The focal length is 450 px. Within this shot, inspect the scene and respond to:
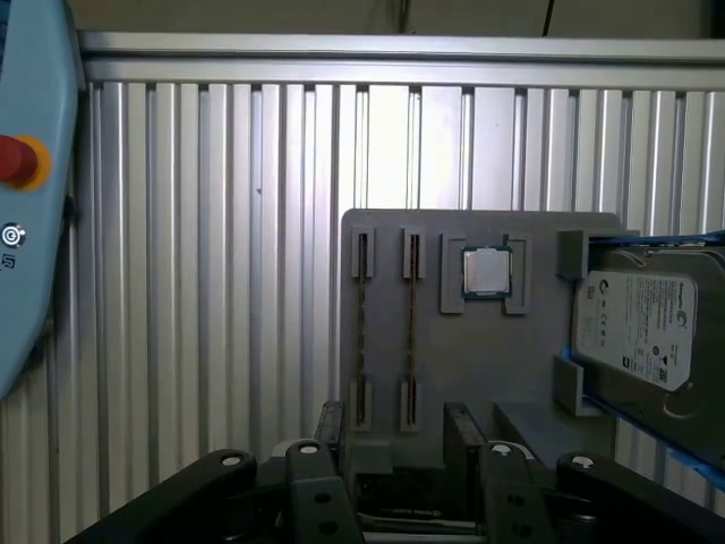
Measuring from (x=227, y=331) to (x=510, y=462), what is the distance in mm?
276

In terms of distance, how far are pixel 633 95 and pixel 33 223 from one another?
437 millimetres

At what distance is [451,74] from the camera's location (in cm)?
32.9

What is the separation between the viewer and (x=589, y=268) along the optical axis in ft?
0.991

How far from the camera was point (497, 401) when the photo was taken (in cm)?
33.4

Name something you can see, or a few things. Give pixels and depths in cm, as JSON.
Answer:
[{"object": "ram", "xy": [363, 329], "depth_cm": 33.0}]

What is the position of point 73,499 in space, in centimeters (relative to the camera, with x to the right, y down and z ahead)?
(-23.0, 17.6, 35.1)

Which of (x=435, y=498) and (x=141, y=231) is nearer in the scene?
(x=435, y=498)

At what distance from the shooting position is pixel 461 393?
334 millimetres

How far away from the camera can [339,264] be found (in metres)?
0.336

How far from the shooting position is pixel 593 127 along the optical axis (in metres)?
0.329

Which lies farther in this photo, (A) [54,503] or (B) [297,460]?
(A) [54,503]

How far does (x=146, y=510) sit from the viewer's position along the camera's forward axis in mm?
83

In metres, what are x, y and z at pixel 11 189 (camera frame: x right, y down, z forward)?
(-0.237, -0.059, 0.299)

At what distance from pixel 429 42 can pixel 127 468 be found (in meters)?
0.400

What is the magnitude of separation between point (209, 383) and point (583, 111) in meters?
0.349

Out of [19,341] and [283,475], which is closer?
[283,475]

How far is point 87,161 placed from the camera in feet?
1.102
